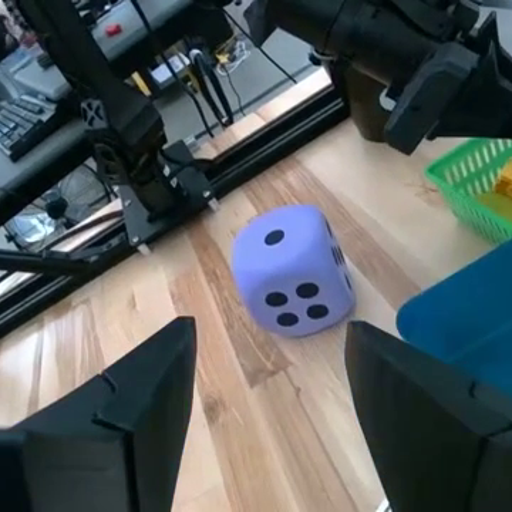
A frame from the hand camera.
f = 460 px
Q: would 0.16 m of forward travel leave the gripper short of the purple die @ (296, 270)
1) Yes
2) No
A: 1
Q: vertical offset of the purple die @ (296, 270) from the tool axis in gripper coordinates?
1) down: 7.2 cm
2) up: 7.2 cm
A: 1
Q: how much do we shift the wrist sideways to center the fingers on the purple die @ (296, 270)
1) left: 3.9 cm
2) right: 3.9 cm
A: 2
